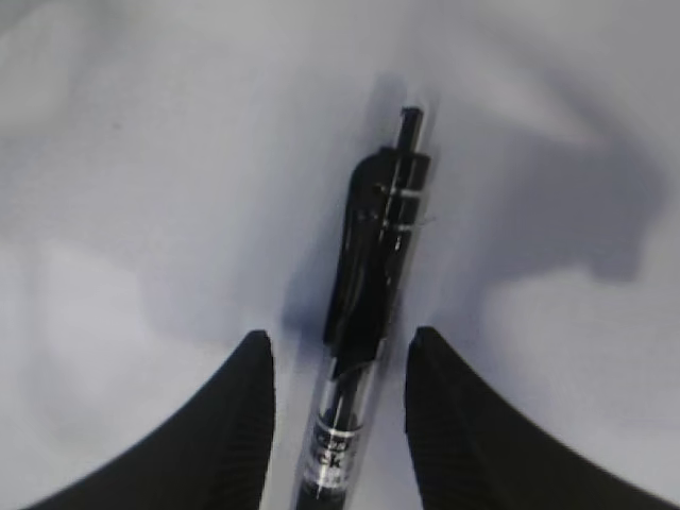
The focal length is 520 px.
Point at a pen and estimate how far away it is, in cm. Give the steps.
Position in the image: (388, 181)
Endpoints: (331, 302), (390, 316)
Apparent size = √((390 - 331)² + (316 - 302)²) = 61 px
Real size ≈ 1.4 cm
Distance from the camera = focal length × real size / apparent size = 520 × 1.4 / 61 = 11.9 cm
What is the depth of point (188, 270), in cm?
12.8
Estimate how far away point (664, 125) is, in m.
0.110
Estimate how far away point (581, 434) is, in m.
0.126
